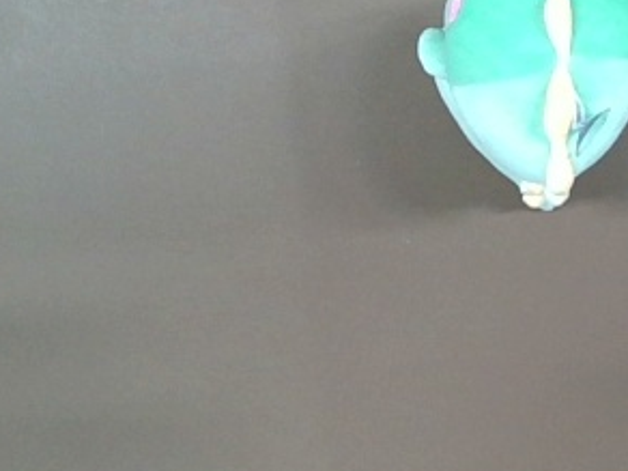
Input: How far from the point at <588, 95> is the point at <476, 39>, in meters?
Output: 0.059 m
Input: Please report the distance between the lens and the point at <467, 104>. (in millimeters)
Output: 402 mm
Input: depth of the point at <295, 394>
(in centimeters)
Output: 60.8 cm
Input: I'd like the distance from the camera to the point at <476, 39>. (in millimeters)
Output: 383 mm
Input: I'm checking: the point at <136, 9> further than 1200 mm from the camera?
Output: No
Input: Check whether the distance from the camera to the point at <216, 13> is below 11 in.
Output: No
